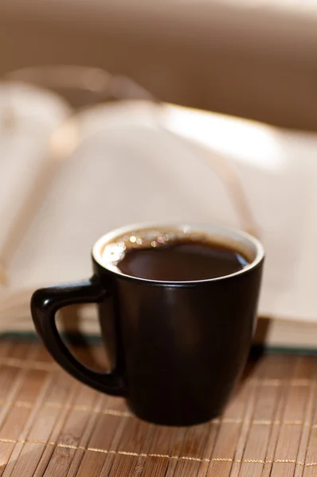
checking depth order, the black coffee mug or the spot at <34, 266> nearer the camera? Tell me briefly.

Should be the black coffee mug.

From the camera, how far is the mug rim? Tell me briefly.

Roughly 51.4 centimeters.

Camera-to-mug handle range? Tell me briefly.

About 46.5 centimeters from the camera.

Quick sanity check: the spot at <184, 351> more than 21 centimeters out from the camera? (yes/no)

Yes.

